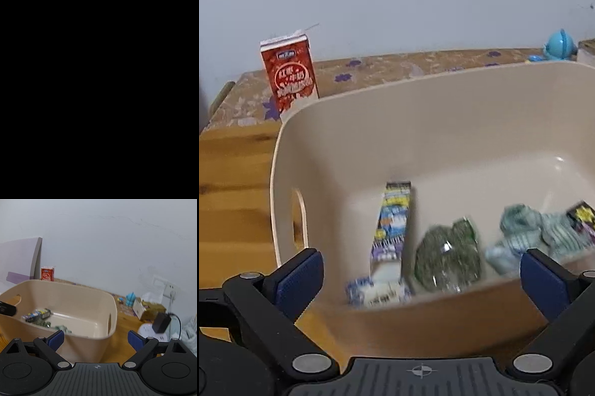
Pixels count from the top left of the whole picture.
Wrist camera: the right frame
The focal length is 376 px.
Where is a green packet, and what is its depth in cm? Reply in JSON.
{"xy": [449, 258], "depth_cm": 28.3}
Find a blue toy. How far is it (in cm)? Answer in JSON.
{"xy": [559, 45], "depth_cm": 55.9}
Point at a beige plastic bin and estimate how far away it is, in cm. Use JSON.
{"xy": [474, 117], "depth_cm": 35.9}
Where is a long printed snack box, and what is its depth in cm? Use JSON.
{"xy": [392, 228], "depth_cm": 29.5}
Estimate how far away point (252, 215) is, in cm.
36.8
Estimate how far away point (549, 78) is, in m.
0.353
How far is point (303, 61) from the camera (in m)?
0.415
